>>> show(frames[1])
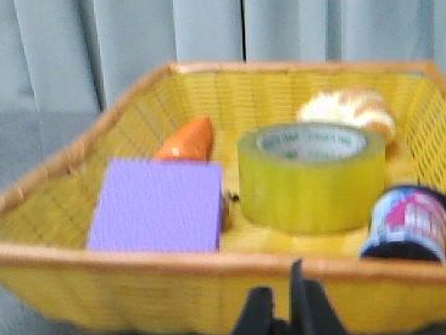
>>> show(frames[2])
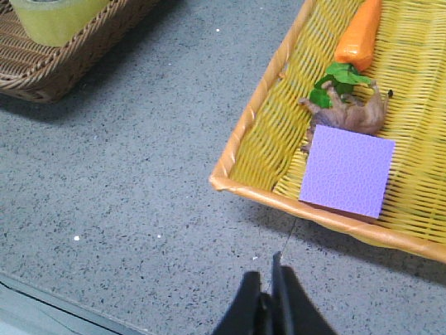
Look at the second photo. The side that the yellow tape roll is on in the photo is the left.
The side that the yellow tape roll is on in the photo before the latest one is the right.
